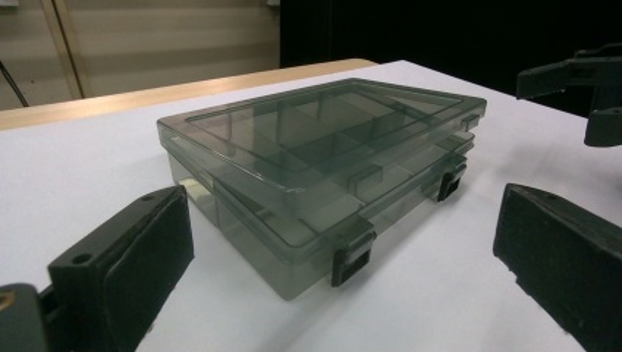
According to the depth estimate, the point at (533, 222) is 77 millimeters from the camera.
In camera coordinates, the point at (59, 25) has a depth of 1093 millimeters.
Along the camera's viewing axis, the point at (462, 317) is 162 millimeters out.
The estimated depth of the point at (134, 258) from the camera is 65 millimeters.
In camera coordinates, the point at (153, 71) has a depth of 1408 millimeters.
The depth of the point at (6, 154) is 228 millimeters.
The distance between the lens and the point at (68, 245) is 170 millimeters.
